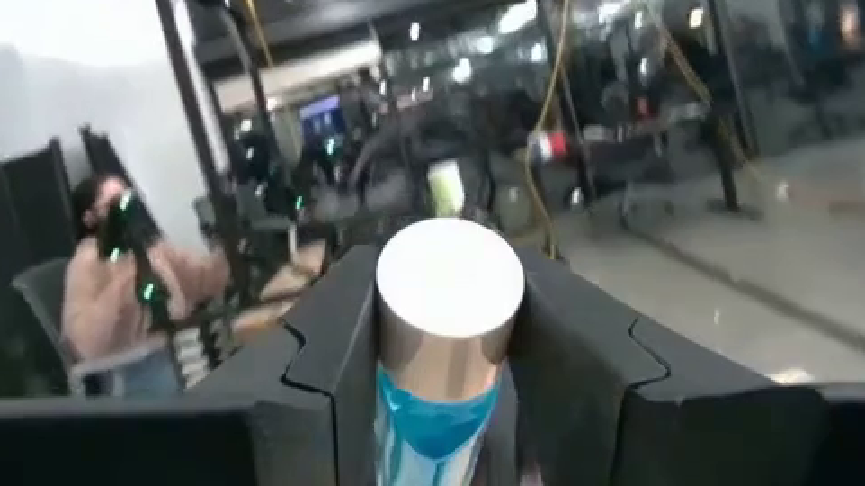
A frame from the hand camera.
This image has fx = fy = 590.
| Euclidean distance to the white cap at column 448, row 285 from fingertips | 1.0 cm |
